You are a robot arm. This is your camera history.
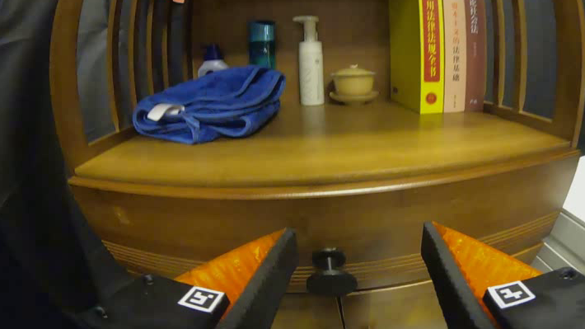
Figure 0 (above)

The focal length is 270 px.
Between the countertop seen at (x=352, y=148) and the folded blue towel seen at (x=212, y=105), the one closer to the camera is the countertop.
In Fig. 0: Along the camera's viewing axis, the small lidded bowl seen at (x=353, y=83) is 44.1 cm out.
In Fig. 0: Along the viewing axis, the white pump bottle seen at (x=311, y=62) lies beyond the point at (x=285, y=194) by 26.0 cm.
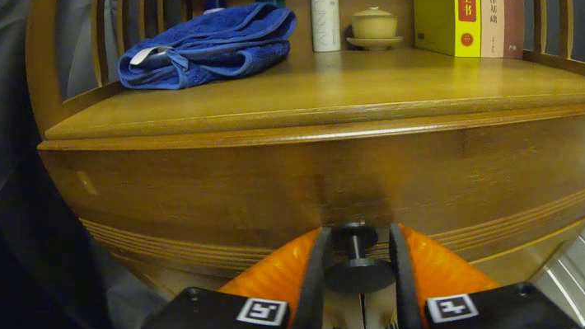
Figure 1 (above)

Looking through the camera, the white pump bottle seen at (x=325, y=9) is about 36.4 cm away.
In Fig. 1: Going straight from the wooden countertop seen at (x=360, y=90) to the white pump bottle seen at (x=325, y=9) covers 31.3 cm.
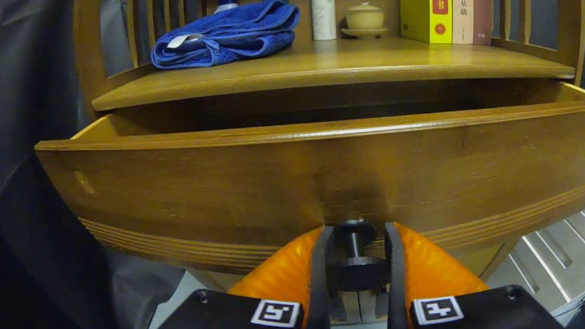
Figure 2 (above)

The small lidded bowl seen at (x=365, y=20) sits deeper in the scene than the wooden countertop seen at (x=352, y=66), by 19.3 cm.
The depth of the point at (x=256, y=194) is 14.1 cm.
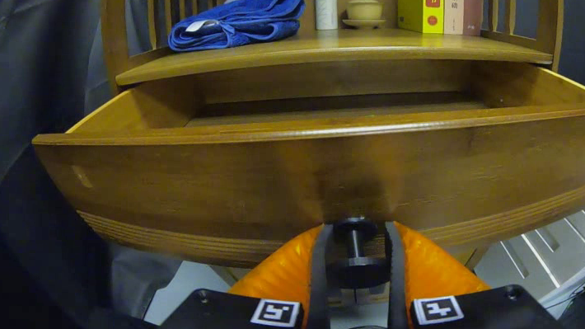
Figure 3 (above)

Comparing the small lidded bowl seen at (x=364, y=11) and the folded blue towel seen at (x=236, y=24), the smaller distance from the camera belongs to the folded blue towel.
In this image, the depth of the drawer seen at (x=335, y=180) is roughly 13.2 cm.
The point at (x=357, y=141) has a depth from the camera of 11.8 cm.
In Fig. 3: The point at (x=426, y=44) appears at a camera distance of 24.2 cm.
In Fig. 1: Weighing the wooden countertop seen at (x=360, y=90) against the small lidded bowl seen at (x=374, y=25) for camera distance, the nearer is the wooden countertop.
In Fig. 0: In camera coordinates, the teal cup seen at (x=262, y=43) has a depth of 45.5 cm.
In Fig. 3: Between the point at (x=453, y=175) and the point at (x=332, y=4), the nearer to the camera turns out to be the point at (x=453, y=175).
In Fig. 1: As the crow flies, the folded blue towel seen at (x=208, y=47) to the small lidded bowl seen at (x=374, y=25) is 26.0 cm.
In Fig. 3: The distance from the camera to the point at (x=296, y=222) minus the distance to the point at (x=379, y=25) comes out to -31.0 cm.
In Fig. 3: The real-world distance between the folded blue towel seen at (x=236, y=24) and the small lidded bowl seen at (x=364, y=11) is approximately 27.7 cm.
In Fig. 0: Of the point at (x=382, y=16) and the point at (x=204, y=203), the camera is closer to the point at (x=204, y=203).
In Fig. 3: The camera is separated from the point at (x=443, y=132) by 11.1 cm.
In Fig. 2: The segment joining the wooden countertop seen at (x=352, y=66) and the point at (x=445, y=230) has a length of 16.6 cm.
